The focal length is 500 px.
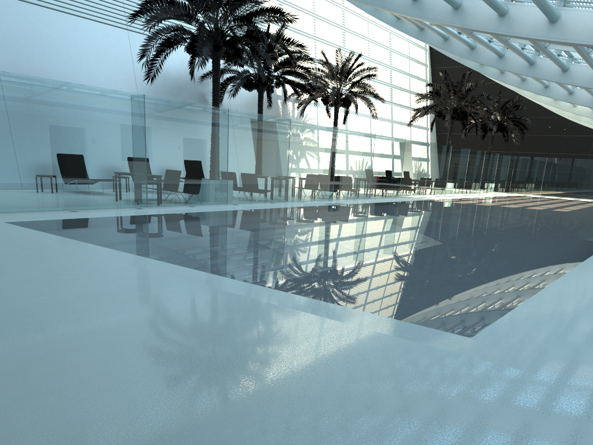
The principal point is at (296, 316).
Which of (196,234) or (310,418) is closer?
(310,418)

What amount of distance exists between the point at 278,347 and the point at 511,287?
396 cm

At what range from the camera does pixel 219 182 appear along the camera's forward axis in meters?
14.6

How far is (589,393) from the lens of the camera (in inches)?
128

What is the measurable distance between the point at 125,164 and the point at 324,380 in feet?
34.9

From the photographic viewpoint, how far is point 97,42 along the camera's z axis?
18.0 metres

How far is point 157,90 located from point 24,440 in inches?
805

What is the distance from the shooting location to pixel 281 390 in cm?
303

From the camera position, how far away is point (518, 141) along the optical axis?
34727 mm

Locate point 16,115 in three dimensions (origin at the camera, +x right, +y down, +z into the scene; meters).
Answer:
(-5.52, -3.97, 9.95)

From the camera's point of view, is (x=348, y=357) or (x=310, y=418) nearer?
(x=310, y=418)

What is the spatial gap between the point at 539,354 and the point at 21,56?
59.4 feet

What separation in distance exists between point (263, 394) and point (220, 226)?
7992 millimetres

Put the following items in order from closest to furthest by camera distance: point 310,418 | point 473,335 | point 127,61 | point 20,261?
point 310,418 < point 473,335 < point 20,261 < point 127,61

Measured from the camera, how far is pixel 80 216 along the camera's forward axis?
34.9 ft

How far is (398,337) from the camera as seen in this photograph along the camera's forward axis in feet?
13.6

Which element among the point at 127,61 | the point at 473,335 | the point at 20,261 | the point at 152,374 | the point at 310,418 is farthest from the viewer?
the point at 127,61

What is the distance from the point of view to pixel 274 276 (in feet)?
20.3

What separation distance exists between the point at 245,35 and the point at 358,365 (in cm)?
1363

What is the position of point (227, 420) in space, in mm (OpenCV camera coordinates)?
(-360, 544, 2646)

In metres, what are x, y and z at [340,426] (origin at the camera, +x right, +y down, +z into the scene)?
(0.23, 0.58, 2.65)

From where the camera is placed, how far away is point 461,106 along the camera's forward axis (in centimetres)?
2839

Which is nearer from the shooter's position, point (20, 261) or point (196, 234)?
point (20, 261)
